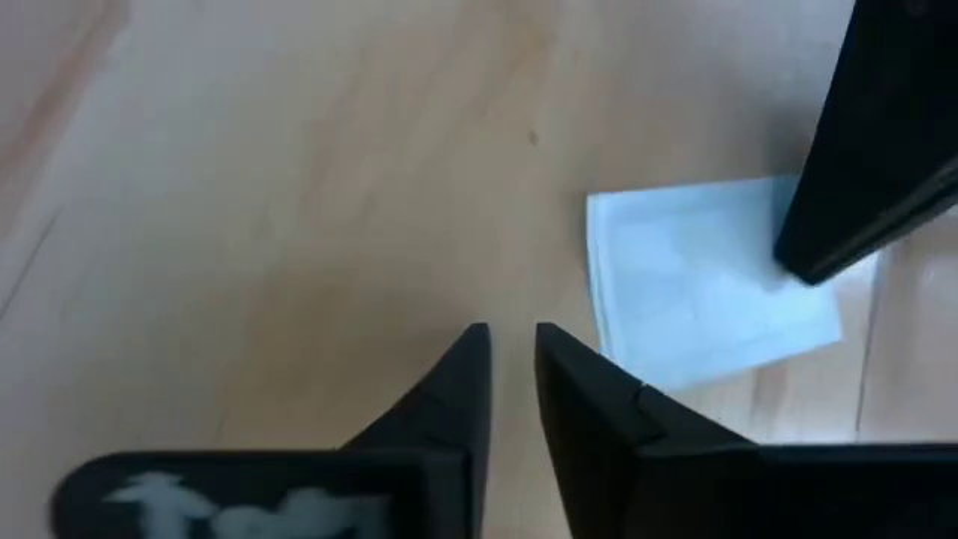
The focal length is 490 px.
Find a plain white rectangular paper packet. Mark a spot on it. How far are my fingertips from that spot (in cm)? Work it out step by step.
Where the fingertips would meet: at (524, 352), depth ≈ 10.9 cm
Plain white rectangular paper packet: at (707, 315), depth ≈ 13.6 cm
Ahead = object depth - fingertip depth = 13.6 - 10.9 = 2.7 cm
Right of the fingertips ≈ 5.4 cm
Down from the fingertips ≈ -0.6 cm
Straight-line distance = √(ahead² + right² + down²) = √(2.7² + 5.4² + (-0.6)²) = 6.1 cm
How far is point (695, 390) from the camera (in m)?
0.132
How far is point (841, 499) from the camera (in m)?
0.037
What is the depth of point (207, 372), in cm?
9.5
